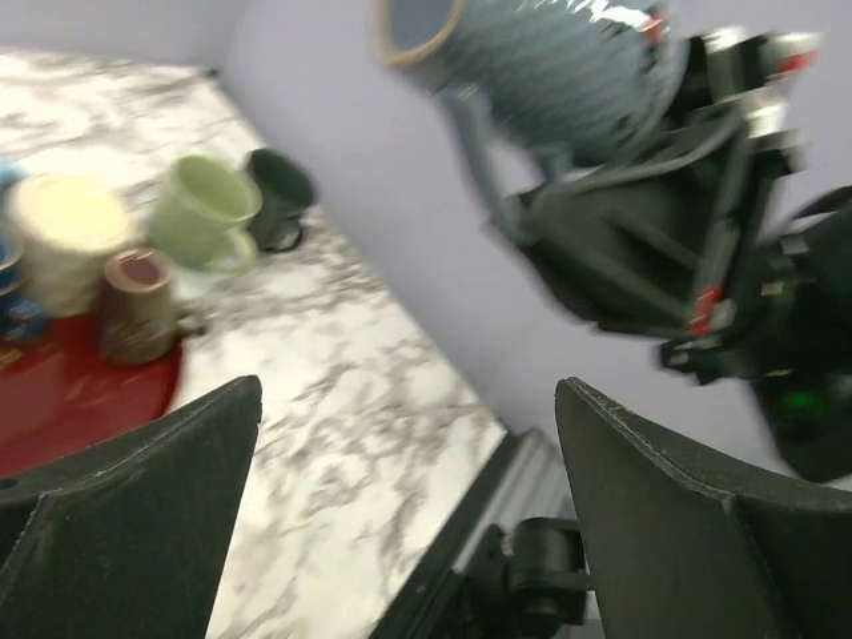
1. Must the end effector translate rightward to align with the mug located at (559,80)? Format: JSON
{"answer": true}
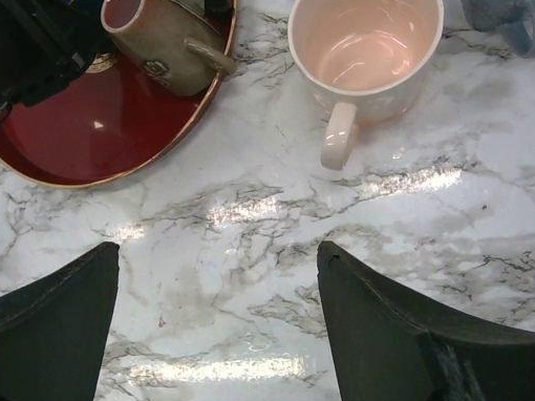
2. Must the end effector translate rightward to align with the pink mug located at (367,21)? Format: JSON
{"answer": true}
